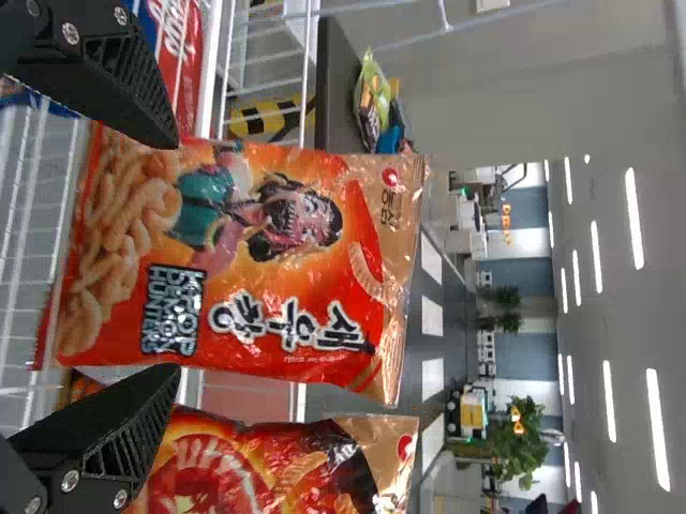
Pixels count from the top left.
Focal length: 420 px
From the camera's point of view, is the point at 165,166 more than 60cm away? no
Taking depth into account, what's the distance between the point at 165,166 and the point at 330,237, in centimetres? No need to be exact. approximately 11cm
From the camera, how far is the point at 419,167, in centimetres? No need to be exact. approximately 30cm
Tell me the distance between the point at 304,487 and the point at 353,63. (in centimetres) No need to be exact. approximately 134cm
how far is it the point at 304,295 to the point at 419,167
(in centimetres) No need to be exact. approximately 13cm
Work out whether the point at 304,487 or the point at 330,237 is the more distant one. the point at 330,237
